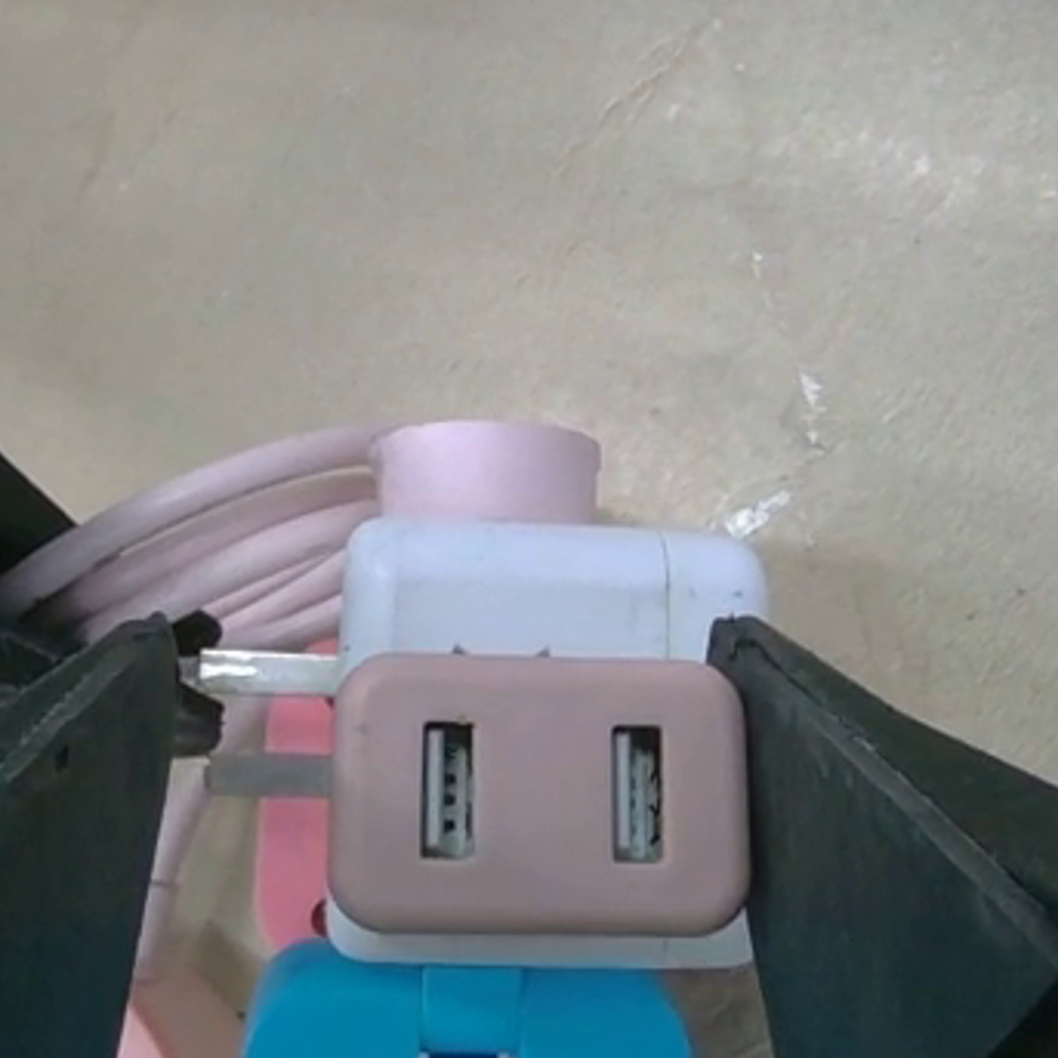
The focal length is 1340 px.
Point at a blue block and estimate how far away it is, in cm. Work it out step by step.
Location: (454, 1044)
Opposite edges: (248, 1027), (683, 1027)
Span in pixels = 683 − 248 = 435 px
Actual span ≈ 6.2 cm
Distance = focal length × actual span / span in pixels = 1340 × 6.2 / 435 = 19.1 cm
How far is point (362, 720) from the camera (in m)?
0.117
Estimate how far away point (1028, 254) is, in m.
0.227
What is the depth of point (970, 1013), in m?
0.073
